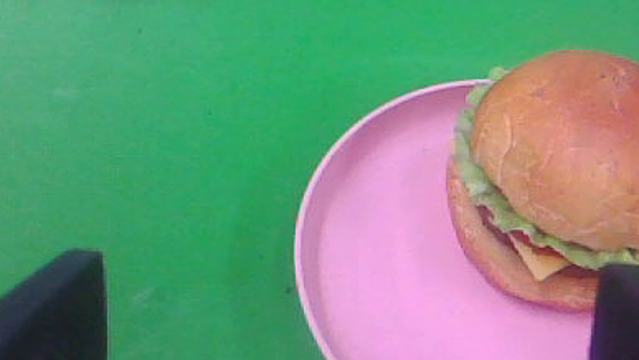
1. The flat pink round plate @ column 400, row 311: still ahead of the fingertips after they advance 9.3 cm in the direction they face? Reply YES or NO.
YES.
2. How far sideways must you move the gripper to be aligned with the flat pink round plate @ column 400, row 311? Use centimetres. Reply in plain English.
Should be 2.3 cm to the right.
